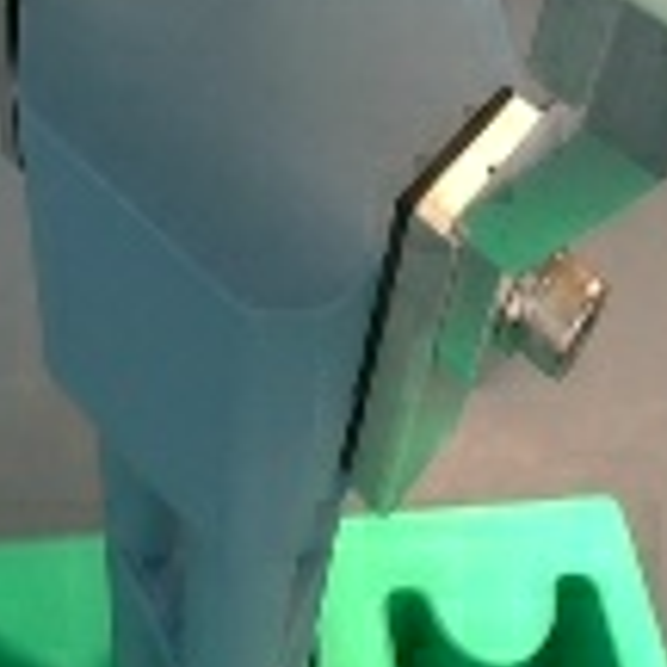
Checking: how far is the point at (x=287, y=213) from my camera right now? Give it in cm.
Approx. 12.3 cm.
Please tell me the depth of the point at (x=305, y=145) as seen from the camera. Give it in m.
Approx. 0.129 m.
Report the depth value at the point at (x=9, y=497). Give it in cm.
Approx. 30.7 cm.
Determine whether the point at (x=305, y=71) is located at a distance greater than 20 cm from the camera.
No.
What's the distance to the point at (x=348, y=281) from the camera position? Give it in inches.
Approx. 4.7 in.
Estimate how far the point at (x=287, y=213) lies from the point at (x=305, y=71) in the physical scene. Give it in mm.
Approx. 19 mm.
